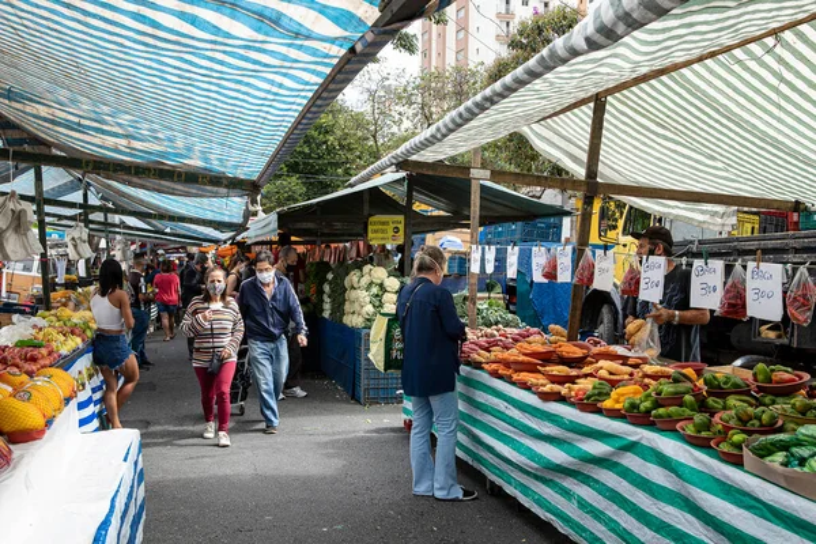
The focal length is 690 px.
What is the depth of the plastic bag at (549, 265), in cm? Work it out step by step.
Opposite edges: (552, 250), (552, 281)
True size ≈ 34.0 cm
Apparent size = 281 - 250 = 31 px
Depth = focal length * true size / apparent size = 690 * 34.0 / 31 = 756.8 cm
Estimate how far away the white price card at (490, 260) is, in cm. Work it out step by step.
Opposite edges: (490, 245), (489, 274)
True size ≈ 39.5 cm
Apparent size = sqrt((490 - 489)^2 + (274 - 245)^2) = 29 px
Depth = focal length * true size / apparent size = 690 * 39.5 / 29 = 939.8 cm
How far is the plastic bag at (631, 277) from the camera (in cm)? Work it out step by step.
Opposite edges: (632, 261), (628, 296)
True size ≈ 34.9 cm
Apparent size = sqrt((632 - 628)^2 + (296 - 261)^2) = 35 px
Depth = focal length * true size / apparent size = 690 * 34.9 / 35 = 688.0 cm
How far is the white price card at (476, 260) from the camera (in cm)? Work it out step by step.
Opposite edges: (476, 244), (474, 273)
True size ≈ 36.0 cm
Apparent size = sqrt((476 - 474)^2 + (273 - 244)^2) = 29 px
Depth = focal length * true size / apparent size = 690 * 36.0 / 29 = 856.6 cm
